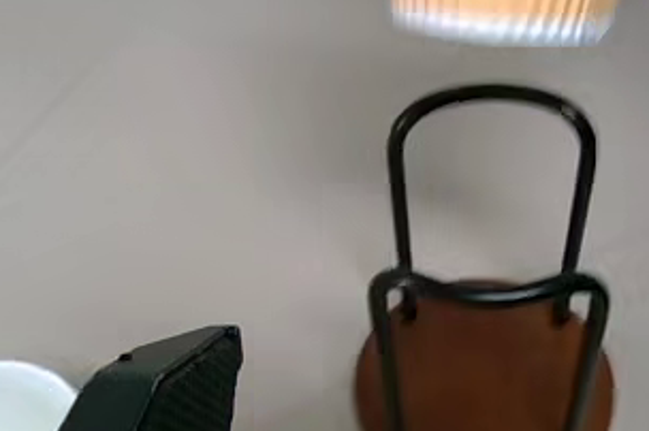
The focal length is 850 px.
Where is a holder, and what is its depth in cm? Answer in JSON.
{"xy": [498, 408], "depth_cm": 33.8}
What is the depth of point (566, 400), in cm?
33.8
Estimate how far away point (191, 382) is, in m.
0.086
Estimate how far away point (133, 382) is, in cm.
7.8
